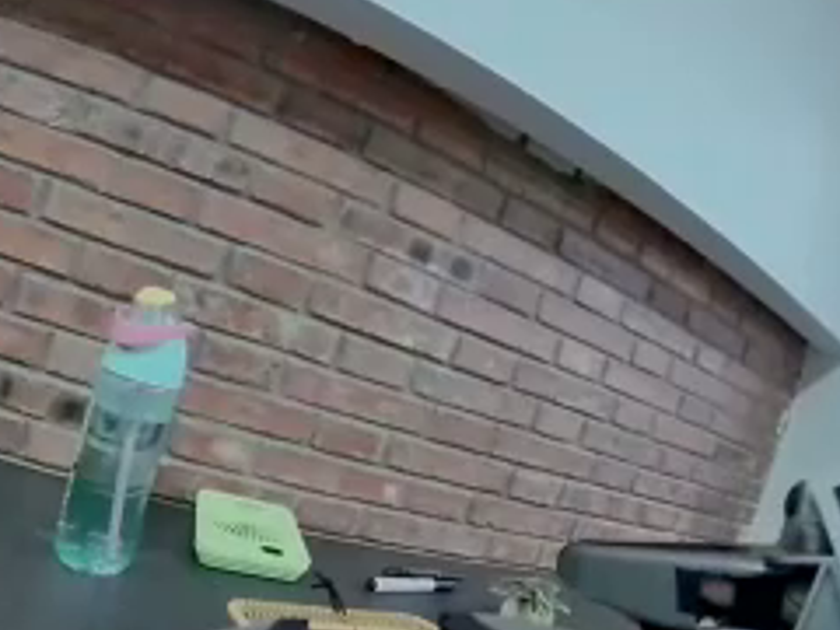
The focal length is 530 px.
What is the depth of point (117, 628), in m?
0.384
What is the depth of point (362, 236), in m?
0.729
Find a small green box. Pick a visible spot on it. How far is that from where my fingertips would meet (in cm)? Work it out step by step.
Where the fingertips would meet: pixel (425, 603), depth ≈ 11.0 cm
Small green box: pixel (250, 537), depth ≈ 58.8 cm
Forward = object depth − fingertip depth = 58.8 − 11.0 = 47.8 cm
Right of the fingertips ≈ -17.0 cm
Down from the fingertips ≈ 15.3 cm
Total distance = √(forward² + right² + down²) = √(47.8² + (-17.0)² + 15.3²) = 53.0 cm
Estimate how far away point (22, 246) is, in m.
0.570
